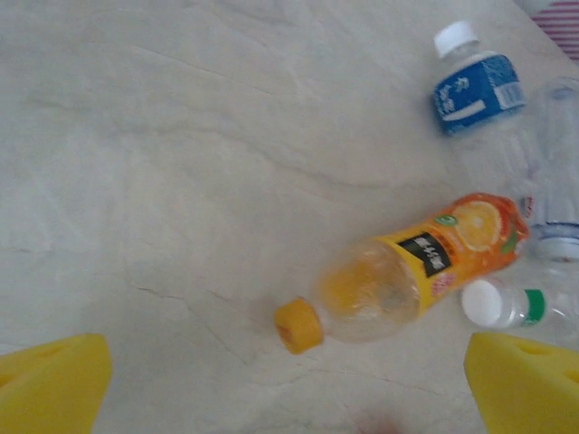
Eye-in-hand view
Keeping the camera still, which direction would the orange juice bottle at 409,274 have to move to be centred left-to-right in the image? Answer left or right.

left

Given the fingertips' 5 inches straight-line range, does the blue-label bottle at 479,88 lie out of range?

yes

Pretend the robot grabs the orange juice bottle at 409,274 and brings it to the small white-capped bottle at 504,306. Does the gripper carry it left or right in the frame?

right

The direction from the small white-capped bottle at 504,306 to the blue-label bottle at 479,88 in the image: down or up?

up

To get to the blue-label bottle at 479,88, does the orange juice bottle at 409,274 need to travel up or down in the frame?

up

